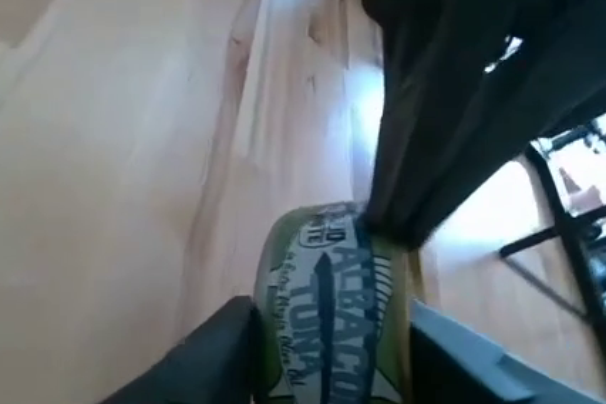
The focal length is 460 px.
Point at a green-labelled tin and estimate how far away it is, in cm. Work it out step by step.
Location: (330, 272)
Endpoints: (262, 352), (400, 346)
Size in pixels = √((400 - 262)² + (352 - 346)²) = 138 px
Physical size ≈ 2.6 cm
Distance = focal length · physical size / size in pixels = 460 · 2.6 / 138 = 8.7 cm
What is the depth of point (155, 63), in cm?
21.2
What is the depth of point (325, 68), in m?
0.33
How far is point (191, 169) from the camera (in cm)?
20.0
